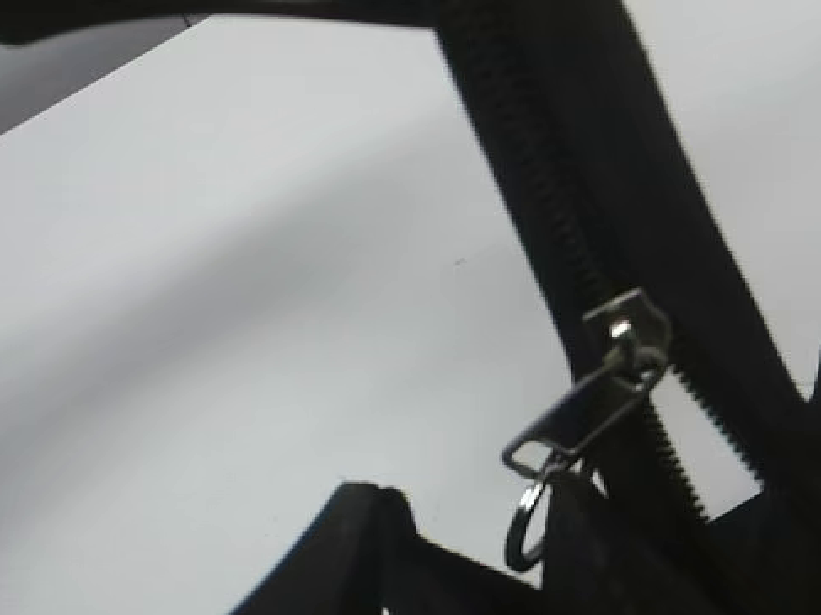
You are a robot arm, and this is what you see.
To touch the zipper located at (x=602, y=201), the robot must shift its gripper 0.7 inches right, 2.0 inches up and 0.2 inches forward.
